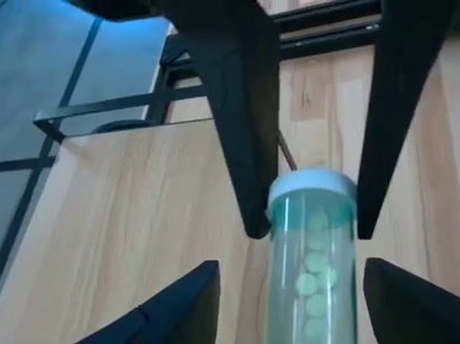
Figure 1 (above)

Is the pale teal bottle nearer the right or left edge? Right
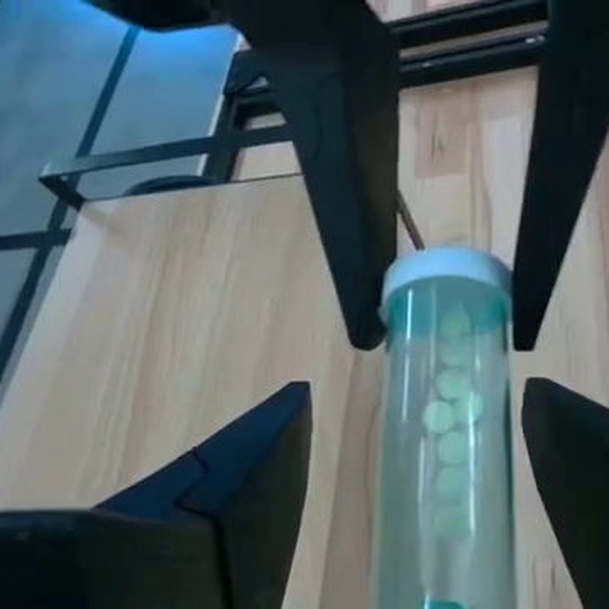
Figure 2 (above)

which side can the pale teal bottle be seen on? Right
